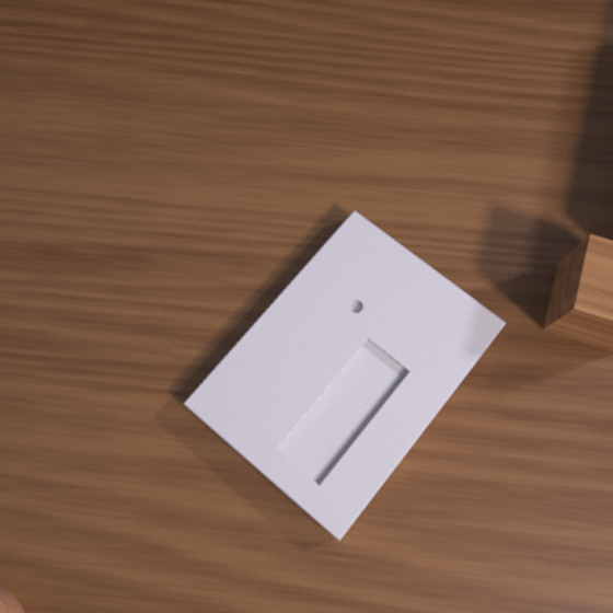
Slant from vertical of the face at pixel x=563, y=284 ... 0°
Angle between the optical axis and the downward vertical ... 17°
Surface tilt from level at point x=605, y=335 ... 90°
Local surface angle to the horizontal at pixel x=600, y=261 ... 0°
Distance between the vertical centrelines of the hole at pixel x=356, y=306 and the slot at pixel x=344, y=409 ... 0.052 metres
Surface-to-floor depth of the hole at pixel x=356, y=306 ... 0.003 metres
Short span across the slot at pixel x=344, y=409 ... 0.026 metres
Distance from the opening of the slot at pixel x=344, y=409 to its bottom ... 0.003 metres
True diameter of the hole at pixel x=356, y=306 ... 0.007 metres
